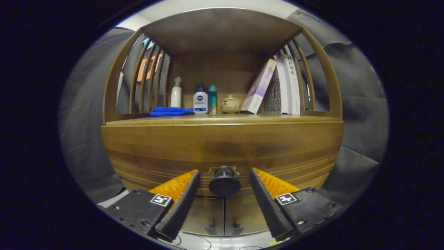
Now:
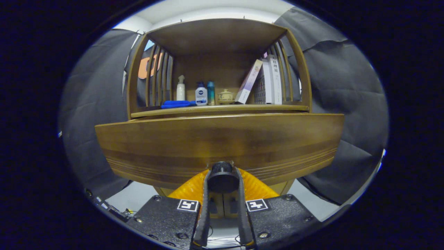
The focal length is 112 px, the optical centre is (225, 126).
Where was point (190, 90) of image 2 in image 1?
[187, 95]
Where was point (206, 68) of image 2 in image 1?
[208, 70]
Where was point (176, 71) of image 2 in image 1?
[173, 73]
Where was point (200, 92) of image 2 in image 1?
[199, 98]
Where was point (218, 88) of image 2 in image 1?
[221, 93]
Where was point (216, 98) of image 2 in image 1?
[219, 106]
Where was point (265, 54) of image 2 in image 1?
[276, 55]
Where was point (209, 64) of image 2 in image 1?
[211, 65]
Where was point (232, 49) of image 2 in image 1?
[238, 49]
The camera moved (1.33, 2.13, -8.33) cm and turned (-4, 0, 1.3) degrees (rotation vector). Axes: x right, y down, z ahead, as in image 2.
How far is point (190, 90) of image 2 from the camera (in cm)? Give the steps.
Same point in image 1: (187, 95)
Lens distortion: too large to triangulate
Depth by eye ≈ 62.0 cm
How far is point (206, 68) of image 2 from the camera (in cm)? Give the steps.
Same point in image 1: (208, 70)
Lens distortion: too large to triangulate
Depth by eye ≈ 58.7 cm
